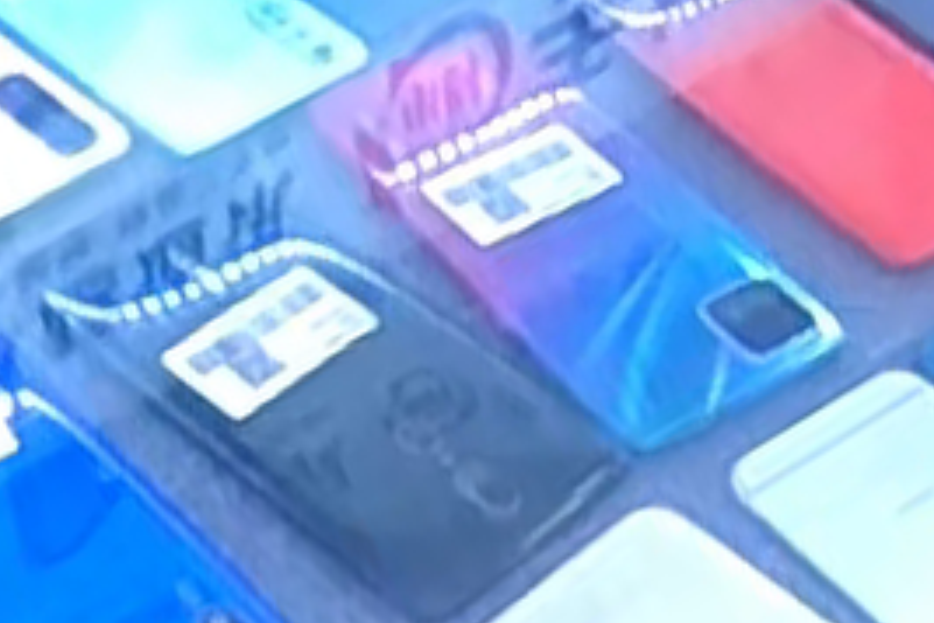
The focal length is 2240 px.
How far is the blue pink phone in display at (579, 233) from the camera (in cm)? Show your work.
Edge pixels: (393, 60), (755, 403)
Actual span ≈ 13.8 cm
Span in the image = √((755 − 393)² + (403 − 60)²) = 499 px
Distance from the camera = focal length × actual span ÷ span in the image = 2240 × 13.8 ÷ 499 = 61.9 cm
